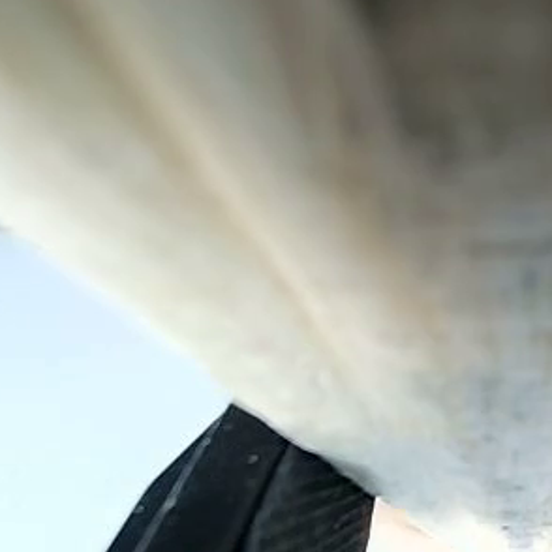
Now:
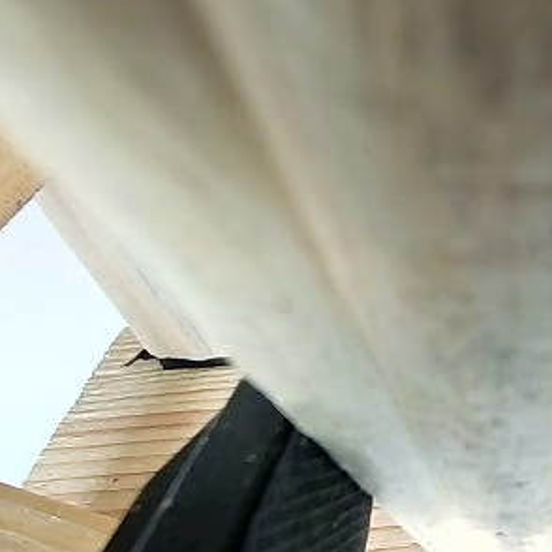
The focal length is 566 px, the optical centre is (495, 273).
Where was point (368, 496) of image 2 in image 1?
on the gripper
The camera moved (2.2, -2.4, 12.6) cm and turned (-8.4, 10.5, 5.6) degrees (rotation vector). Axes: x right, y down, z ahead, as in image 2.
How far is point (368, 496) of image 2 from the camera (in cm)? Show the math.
Same point in image 1: it moves with the camera, so can't triangulate
Depth ≈ 8.0 cm
